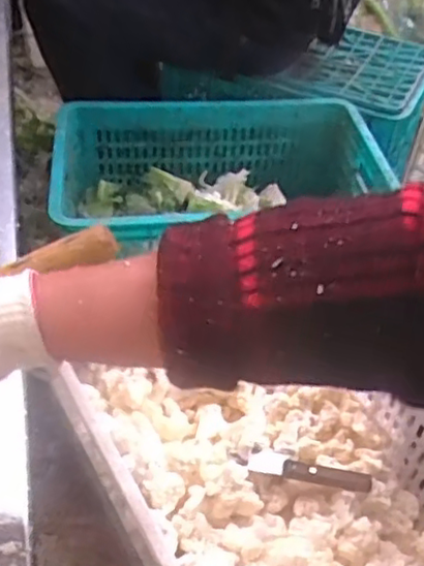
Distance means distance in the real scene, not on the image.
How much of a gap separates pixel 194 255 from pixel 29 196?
1.14 metres

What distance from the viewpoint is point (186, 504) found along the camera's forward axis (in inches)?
28.09

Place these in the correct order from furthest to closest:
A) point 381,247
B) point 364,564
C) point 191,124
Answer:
point 191,124 > point 364,564 > point 381,247

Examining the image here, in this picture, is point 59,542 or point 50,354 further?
point 59,542

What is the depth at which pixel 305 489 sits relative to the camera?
0.76 meters

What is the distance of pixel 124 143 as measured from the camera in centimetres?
123.1

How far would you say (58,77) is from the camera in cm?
137.6

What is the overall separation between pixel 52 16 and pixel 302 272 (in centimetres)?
107.3

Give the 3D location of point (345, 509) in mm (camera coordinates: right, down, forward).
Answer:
(147, 250, 730)

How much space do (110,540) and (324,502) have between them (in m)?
0.31

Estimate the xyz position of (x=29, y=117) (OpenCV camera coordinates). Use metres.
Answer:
(-0.431, -0.389, 1.618)

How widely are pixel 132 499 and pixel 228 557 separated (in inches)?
5.34

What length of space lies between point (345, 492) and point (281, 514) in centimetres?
7.9

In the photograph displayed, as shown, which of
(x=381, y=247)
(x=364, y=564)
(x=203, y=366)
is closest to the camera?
(x=381, y=247)

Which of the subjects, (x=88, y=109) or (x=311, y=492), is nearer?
(x=311, y=492)

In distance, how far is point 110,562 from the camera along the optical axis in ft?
2.81

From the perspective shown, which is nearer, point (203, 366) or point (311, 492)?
point (203, 366)

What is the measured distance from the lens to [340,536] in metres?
0.73

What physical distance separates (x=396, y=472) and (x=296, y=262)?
58.0 cm

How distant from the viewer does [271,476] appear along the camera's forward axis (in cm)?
75.8

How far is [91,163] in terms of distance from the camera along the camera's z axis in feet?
4.09

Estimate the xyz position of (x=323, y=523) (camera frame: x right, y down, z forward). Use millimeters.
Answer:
(120, 260, 716)

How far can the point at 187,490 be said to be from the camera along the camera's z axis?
0.72 meters
